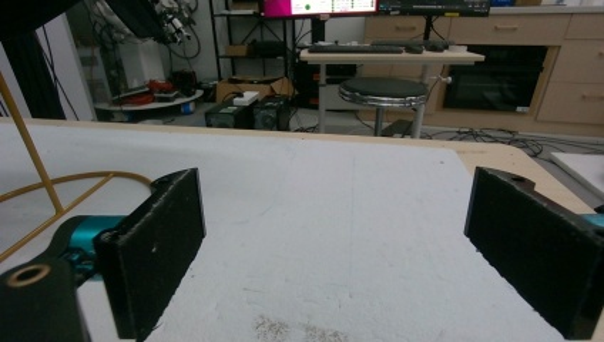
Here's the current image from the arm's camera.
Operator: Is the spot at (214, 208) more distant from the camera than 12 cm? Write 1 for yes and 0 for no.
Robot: 1
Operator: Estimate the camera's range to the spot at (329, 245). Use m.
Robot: About 0.228 m.
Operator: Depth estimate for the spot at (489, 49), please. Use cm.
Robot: The spot at (489, 49) sits about 220.6 cm away.
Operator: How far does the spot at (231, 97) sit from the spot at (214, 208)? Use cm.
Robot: 165.3 cm or so.
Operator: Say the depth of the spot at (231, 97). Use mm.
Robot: About 1824 mm.
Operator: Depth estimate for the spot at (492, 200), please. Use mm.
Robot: Maybe 88 mm.
